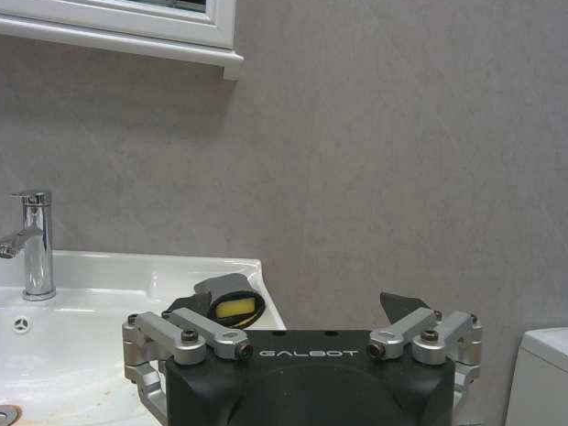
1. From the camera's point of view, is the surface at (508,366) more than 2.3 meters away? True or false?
false
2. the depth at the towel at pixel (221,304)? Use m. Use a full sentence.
The towel at pixel (221,304) lies at roughly 0.566 meters from the camera.
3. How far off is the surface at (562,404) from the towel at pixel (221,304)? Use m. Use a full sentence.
The real-world distance between the towel at pixel (221,304) and the surface at (562,404) is approximately 0.819 meters.
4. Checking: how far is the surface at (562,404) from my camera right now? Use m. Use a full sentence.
The surface at (562,404) lies at roughly 0.806 meters from the camera.
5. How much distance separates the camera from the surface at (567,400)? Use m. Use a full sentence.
The image puts the surface at (567,400) at a depth of 0.796 meters.
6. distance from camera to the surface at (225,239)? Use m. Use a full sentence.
The surface at (225,239) is at a depth of 0.755 meters.
